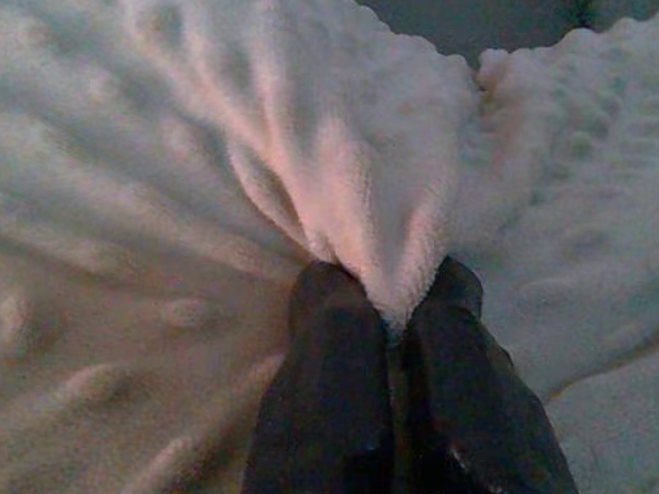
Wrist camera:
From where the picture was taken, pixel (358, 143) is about 97 mm away.
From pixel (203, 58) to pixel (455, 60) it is 69 mm.
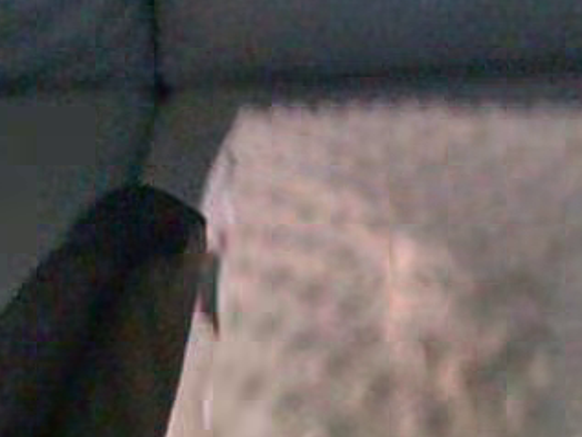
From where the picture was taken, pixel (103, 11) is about 527 mm away.
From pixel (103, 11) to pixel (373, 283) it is 379 mm.
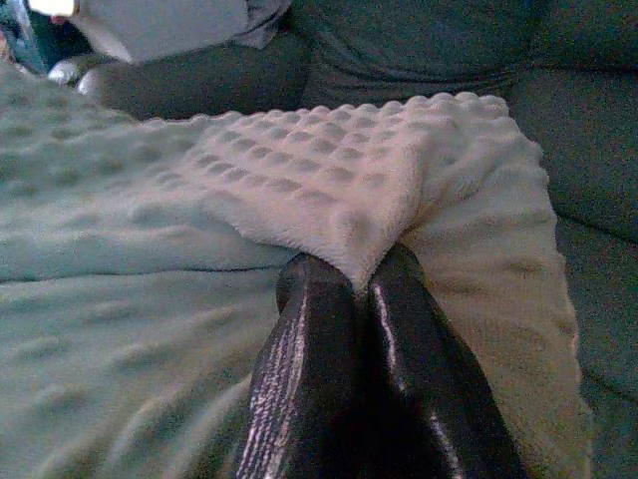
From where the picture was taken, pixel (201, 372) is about 88 mm away.
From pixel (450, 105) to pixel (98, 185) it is 146 mm.
